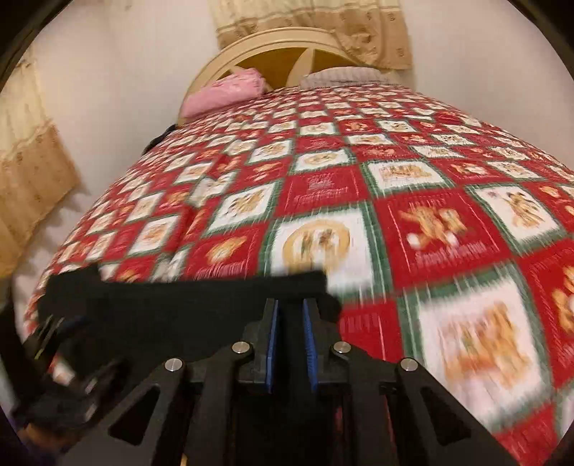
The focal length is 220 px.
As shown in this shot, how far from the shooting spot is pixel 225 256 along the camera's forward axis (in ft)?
0.630

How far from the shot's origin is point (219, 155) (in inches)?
18.72

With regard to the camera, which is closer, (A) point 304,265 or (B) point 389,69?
(A) point 304,265

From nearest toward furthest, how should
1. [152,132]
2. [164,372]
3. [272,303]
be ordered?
[164,372]
[272,303]
[152,132]

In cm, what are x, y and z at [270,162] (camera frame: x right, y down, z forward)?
(-3.1, -14.4, 36.1)

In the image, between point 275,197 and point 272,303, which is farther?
point 275,197

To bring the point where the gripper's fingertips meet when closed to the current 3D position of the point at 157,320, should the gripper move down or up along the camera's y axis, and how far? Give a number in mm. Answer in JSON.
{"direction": "down", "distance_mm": 24}

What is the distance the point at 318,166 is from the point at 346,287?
0.680ft

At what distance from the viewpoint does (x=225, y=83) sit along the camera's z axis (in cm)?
118.5

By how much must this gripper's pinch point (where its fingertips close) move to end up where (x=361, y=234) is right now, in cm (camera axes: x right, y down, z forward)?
(5.1, -4.4, 2.3)

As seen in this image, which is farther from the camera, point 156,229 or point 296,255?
point 156,229

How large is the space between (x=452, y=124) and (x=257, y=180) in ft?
1.743

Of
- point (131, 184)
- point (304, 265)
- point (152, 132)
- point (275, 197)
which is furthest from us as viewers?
point (152, 132)

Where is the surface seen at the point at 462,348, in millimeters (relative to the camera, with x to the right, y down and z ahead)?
(88, 52, 76)

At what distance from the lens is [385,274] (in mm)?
123

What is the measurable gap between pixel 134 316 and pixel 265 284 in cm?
12.8

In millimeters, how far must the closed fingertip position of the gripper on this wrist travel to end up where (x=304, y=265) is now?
34

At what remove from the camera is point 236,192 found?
30.8 centimetres

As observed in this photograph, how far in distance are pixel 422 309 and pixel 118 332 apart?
0.789 feet

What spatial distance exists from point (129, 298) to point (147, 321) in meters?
0.046

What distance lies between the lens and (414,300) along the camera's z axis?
105 mm

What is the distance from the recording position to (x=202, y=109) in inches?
47.66

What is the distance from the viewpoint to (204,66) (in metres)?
1.291

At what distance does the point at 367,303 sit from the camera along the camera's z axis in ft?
0.378

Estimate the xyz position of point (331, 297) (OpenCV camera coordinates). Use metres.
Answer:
(0.025, 0.030, 0.125)

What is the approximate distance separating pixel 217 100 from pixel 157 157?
716 millimetres

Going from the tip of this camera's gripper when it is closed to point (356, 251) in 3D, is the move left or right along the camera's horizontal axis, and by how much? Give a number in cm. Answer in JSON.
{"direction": "right", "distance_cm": 4.5}
